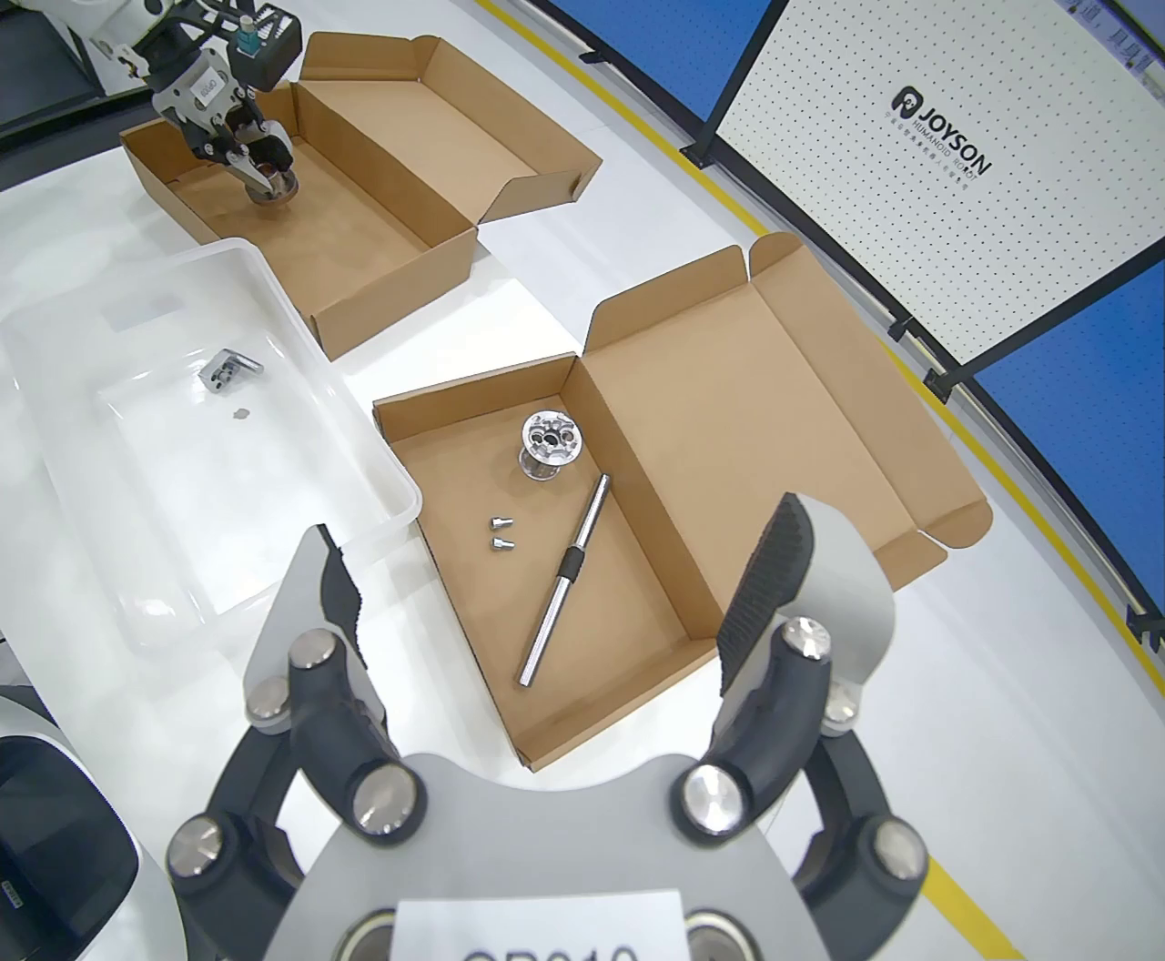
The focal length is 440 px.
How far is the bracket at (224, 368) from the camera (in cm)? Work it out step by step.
Real span ~ 4.5 cm
Edge pixels: (201, 381), (248, 357)
Span in pixels = sqrt((248 - 201)**2 + (381 - 357)**2) = 53 px
Distance = focal length * real span / span in pixels = 440 * 4.5 / 53 = 37.4 cm
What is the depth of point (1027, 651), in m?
1.304
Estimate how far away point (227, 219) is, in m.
0.468
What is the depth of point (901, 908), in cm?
5.4
